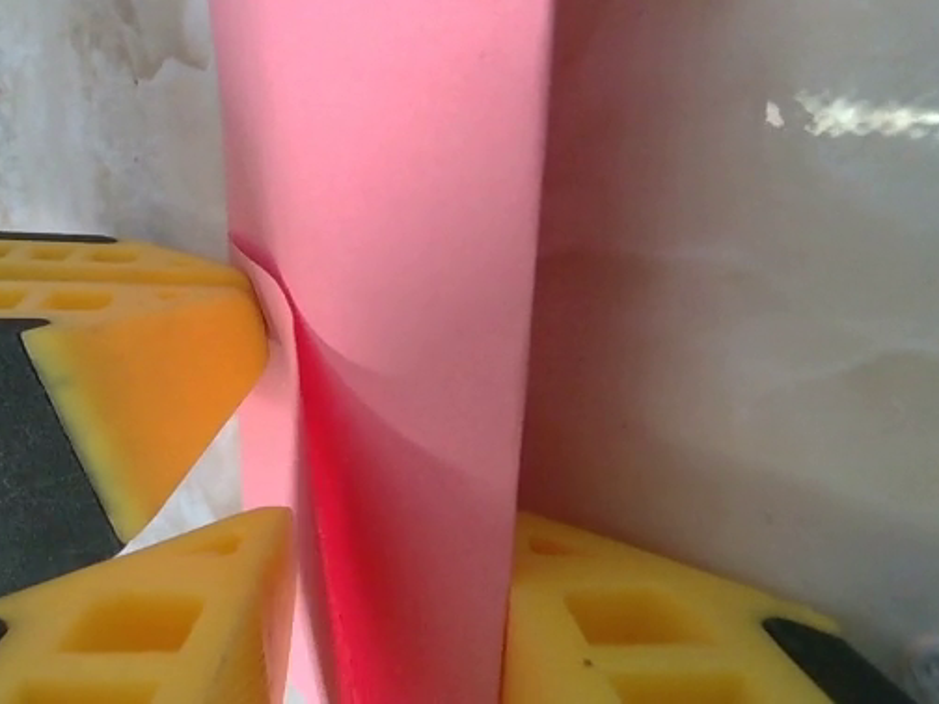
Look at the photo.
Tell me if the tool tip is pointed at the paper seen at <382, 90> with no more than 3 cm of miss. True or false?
False.

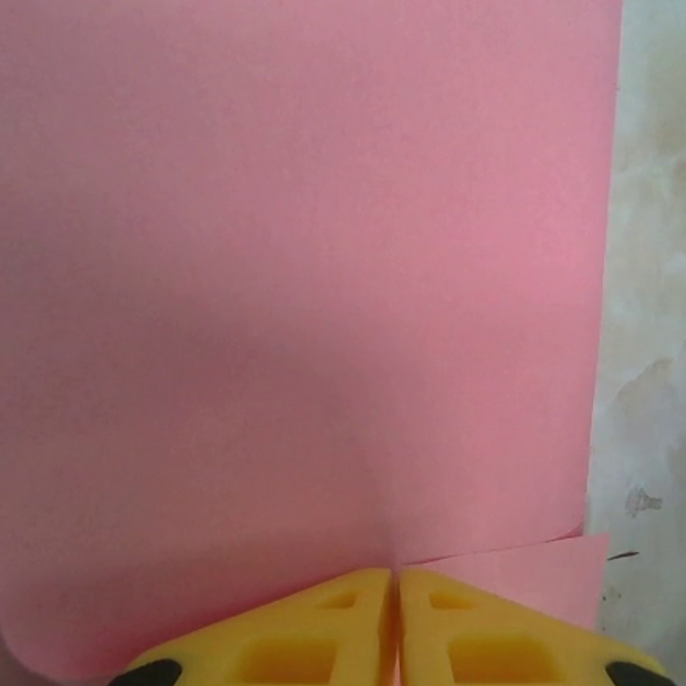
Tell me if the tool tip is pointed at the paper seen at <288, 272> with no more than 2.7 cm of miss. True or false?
False.

